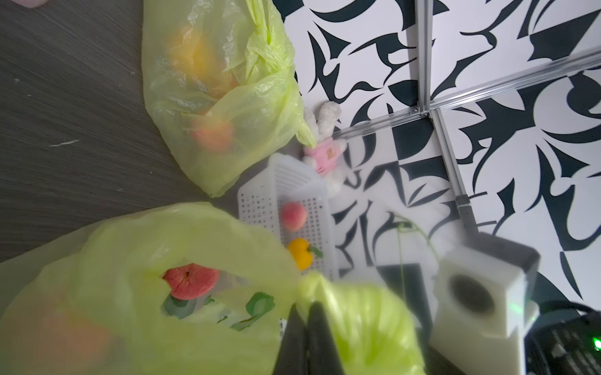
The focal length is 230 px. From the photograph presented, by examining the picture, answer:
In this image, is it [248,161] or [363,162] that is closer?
[248,161]

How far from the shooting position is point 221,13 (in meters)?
0.275

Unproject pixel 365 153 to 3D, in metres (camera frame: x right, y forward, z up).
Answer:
(0.250, 0.884, 0.125)

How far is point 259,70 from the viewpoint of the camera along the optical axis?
0.969ft

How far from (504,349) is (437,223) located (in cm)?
68.7

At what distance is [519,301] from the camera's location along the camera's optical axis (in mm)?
103

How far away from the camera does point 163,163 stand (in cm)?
31.3

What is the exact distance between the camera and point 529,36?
58.0 cm

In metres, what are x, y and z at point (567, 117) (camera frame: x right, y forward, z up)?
(0.737, 0.625, 0.180)

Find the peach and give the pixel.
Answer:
[190, 282]

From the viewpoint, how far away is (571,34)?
577 millimetres

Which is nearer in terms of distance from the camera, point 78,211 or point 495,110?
point 78,211

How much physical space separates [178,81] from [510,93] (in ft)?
2.991

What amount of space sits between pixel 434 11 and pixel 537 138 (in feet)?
1.514

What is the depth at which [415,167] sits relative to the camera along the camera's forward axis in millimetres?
787

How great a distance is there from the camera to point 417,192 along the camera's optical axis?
763 millimetres

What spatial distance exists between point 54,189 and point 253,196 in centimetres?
22.8

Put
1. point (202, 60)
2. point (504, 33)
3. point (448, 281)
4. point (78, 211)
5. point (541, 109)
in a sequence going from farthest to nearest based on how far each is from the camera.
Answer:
point (541, 109)
point (504, 33)
point (202, 60)
point (78, 211)
point (448, 281)
